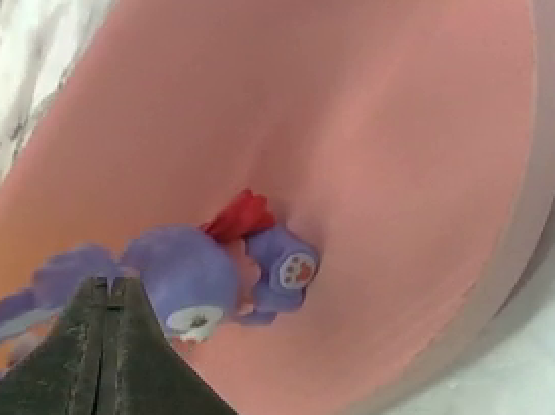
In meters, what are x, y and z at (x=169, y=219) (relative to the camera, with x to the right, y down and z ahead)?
(-0.038, 0.004, 0.275)

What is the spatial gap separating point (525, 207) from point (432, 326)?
35 mm

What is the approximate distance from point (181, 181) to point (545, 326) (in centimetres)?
12.2

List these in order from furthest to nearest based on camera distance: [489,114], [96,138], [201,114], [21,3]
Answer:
1. [21,3]
2. [96,138]
3. [201,114]
4. [489,114]

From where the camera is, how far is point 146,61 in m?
0.290

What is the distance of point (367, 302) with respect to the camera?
211 mm

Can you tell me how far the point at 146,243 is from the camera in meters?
0.200

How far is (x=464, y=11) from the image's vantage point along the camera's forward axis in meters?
0.194

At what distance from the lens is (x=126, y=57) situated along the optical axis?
0.980ft

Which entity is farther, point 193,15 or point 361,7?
point 193,15

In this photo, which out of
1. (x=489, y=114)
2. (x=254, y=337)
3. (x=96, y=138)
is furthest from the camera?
(x=96, y=138)

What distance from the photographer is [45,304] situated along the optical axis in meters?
0.178

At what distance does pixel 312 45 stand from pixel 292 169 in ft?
0.116

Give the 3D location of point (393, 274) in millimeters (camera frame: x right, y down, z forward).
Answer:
(28, 17, 206)

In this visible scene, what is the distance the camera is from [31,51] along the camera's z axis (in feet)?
1.393

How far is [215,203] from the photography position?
0.258 metres

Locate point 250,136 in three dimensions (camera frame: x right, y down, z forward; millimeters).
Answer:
(-9, -22, 247)

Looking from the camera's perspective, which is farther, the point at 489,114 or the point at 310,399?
the point at 310,399

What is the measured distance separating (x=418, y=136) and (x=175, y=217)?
0.101m

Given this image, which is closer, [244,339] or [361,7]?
[361,7]

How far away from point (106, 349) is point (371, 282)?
0.115 meters

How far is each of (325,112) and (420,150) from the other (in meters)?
0.034

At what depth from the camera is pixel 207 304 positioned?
19.9cm
